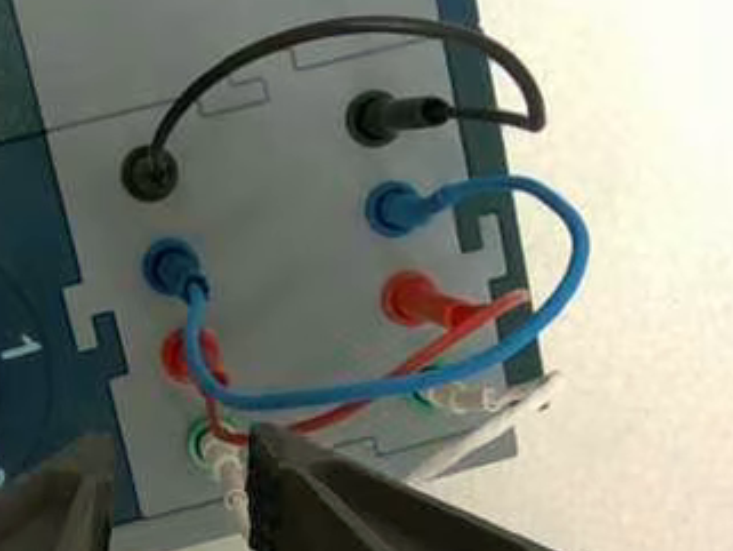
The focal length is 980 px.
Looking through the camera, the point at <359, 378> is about 25.3 centimetres away.
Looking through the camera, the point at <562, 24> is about 35.2 centimetres away.
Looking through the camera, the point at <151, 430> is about 23.7 centimetres away.
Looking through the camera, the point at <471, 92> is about 25.3 centimetres away.
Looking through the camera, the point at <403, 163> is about 25.0 centimetres away.
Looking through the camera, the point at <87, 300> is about 22.8 centimetres away.
